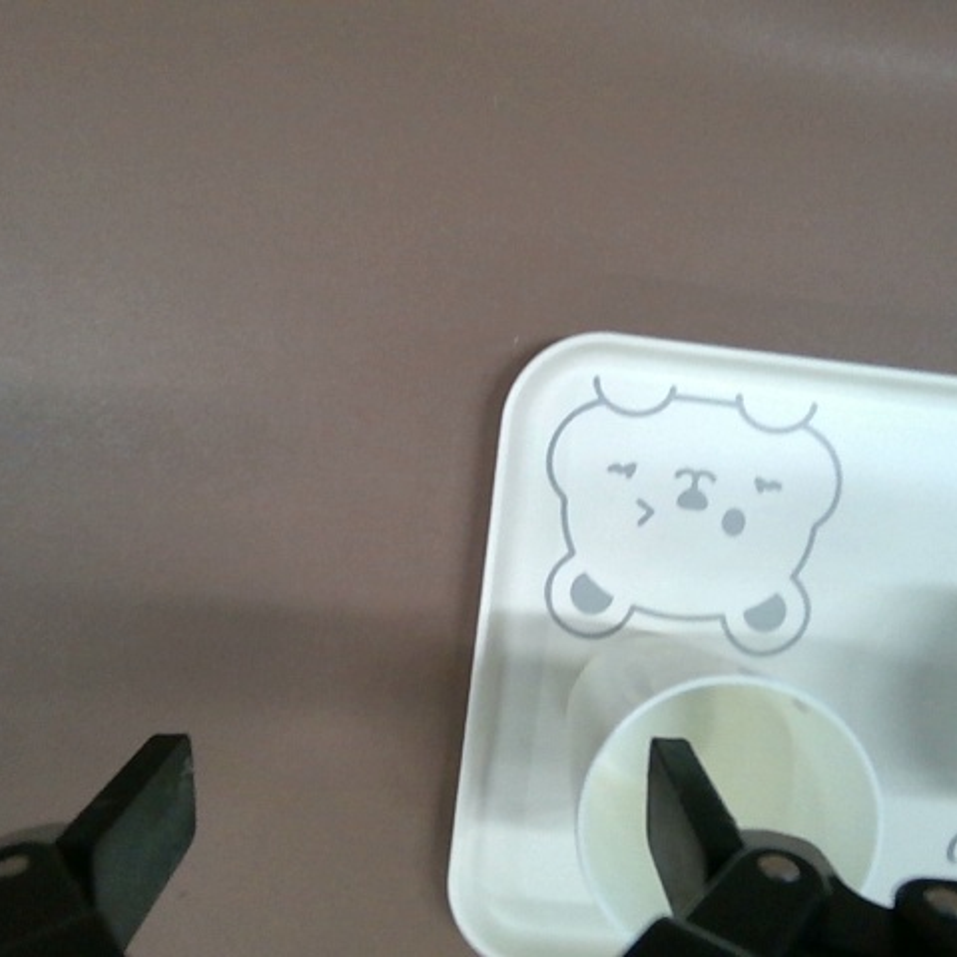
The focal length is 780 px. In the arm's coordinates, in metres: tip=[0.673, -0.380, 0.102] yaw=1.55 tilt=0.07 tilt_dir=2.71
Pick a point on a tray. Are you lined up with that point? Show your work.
Tray: at (934, 537)
Spot straight below the gripper: (432, 657)
Offset right in the picture ≈ 0.177 m
Offset up in the picture ≈ 0.038 m
Picture right, in the arm's axes = (cos(yaw), sin(yaw)) = (cos(1.55), sin(1.55)) = (0.021, 1.000)
Picture up, in the arm's axes = (-sin(yaw), cos(yaw)) = (-1.000, 0.021)
Move = offset right * picture right + offset up * picture up = 0.177 * (0.021, 1.000) + 0.038 * (-1.000, 0.021) = (-0.034, 0.178) m
Goal = tip + move = (0.673, -0.380) + (-0.034, 0.178) = (0.639, -0.202) m
Distance to move = sqrt((-0.034)^2 + 0.178^2) = 0.181 m
Lined up (within 0.02 m)? 0.181 >= 0.02, so no
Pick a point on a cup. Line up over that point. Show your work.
Cup: at (788, 768)
Spot straight below the gripper: (432, 657)
Offset right in the picture ≈ 0.108 m
Offset up in the picture ≈ -0.027 m
Picture right, in the arm's axes = (cos(yaw), sin(yaw)) = (cos(1.55), sin(1.55)) = (0.021, 1.000)
Picture up, in the arm's axes = (-sin(yaw), cos(yaw)) = (-1.000, 0.021)
Move = offset right * picture right + offset up * picture up = 0.108 * (0.021, 1.000) + (-0.027) * (-1.000, 0.021) = (0.029, 0.107) m
Goal = tip + move = (0.673, -0.380) + (0.029, 0.107) = (0.702, -0.273) m
Distance to move = sqrt(0.029^2 + 0.107^2) = 0.111 m
Already lined up (within 0.02 m)? 0.111 >= 0.02, so no
